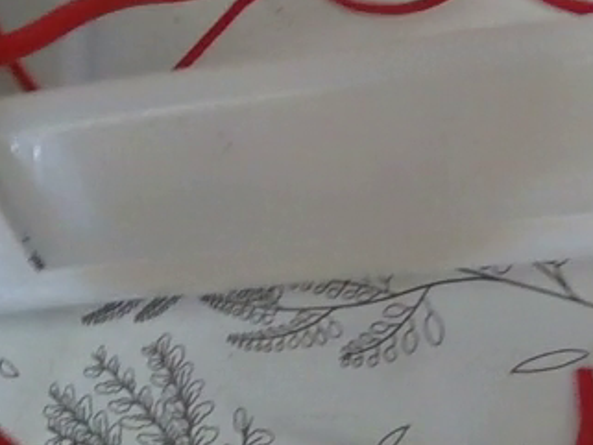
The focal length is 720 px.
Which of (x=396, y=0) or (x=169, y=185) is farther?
(x=396, y=0)

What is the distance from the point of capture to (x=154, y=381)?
0.117 m

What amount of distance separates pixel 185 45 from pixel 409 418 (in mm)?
71

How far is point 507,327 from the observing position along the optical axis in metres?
0.110

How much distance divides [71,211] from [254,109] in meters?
0.024

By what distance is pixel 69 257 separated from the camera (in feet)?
0.276

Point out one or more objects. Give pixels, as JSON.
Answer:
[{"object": "white tray", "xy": [412, 135]}]

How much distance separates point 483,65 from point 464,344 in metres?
0.052

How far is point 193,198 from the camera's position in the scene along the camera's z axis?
79 millimetres

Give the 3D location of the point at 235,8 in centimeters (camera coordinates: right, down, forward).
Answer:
(-1.0, -3.6, 12.2)

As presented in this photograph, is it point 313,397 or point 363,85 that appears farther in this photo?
point 313,397

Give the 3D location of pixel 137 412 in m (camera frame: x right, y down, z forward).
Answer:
(-0.026, 0.031, 0.116)

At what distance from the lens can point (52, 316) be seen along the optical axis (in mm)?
121

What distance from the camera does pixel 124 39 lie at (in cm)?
12.6

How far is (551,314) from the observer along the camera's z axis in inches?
4.30

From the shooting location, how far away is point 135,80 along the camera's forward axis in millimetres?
75

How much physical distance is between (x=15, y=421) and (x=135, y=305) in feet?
0.095

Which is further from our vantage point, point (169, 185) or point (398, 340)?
point (398, 340)
